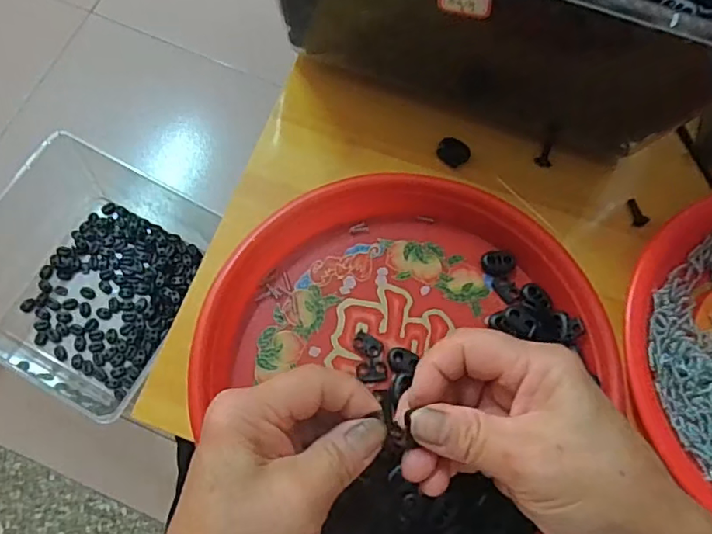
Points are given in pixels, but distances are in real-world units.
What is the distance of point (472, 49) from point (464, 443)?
0.263 meters

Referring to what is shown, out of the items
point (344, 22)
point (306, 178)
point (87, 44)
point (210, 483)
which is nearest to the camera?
point (210, 483)

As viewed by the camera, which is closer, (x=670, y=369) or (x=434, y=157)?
(x=670, y=369)

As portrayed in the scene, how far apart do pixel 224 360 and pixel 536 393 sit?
0.174 meters

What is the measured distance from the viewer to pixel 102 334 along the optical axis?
32.57 inches

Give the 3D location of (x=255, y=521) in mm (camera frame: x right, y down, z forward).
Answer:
(-37, 93, 204)

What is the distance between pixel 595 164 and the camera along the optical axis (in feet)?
1.310

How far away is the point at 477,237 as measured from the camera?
36.9cm

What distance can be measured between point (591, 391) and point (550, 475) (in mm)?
39

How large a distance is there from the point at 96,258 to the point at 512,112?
708 millimetres

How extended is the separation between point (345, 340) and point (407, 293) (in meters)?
0.049

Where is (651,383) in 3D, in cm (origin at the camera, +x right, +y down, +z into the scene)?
(17.0, 6.7, 33.2)

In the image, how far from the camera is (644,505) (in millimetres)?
216

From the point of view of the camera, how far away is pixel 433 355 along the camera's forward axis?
257mm

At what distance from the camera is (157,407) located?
1.057 feet

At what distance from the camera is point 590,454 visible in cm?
21.8

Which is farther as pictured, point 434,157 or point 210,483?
point 434,157

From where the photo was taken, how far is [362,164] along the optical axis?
38.4cm

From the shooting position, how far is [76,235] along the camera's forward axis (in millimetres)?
877

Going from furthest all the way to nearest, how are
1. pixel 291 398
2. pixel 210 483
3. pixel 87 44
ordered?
pixel 87 44
pixel 291 398
pixel 210 483

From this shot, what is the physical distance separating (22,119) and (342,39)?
799 mm

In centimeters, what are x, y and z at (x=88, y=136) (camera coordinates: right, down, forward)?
(-46.1, -22.4, 94.8)
